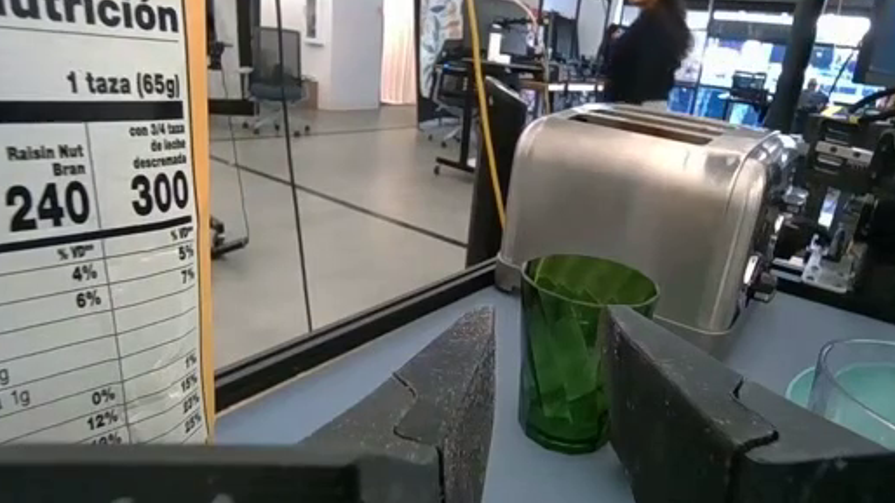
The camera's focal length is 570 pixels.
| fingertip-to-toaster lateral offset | Right: 11.5 centimeters |
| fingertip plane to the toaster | 38.5 centimeters |
